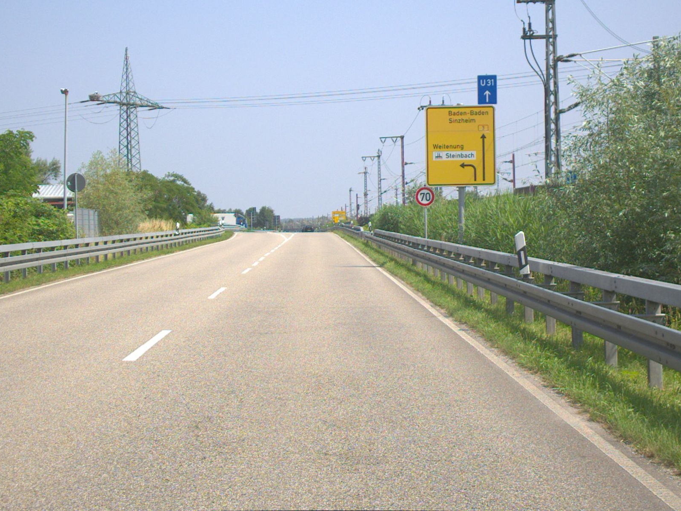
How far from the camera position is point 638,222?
2190 centimetres

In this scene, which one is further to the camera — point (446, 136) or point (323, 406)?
point (446, 136)

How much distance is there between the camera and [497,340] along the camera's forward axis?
16899 mm

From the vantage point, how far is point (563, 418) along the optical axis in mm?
10752

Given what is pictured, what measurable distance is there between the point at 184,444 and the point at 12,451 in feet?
3.59

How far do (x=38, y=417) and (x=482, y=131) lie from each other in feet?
112

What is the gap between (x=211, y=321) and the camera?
19754mm

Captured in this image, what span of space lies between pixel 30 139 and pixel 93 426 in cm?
3373

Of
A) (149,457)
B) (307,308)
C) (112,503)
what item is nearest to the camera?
(112,503)

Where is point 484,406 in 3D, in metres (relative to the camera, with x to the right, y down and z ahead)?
(1.12, 1.17, 11.42)

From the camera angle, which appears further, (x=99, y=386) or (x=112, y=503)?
(x=99, y=386)

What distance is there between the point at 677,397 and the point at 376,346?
5.23 metres

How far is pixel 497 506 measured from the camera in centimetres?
758

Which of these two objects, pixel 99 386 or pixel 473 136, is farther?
pixel 473 136

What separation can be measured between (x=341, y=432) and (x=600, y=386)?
2.76 meters

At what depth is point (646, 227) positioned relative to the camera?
22.2 m

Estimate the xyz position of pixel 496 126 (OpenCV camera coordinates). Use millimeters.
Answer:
(4671, -3853, 43874)

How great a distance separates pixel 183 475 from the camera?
8494 mm

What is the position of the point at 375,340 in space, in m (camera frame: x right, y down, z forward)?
(0.40, 0.98, 17.04)

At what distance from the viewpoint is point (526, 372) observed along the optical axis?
45.0ft

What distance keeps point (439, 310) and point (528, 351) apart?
21.6ft

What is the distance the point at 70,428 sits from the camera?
10.2 m

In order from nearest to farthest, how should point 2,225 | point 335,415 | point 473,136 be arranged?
point 335,415 → point 2,225 → point 473,136
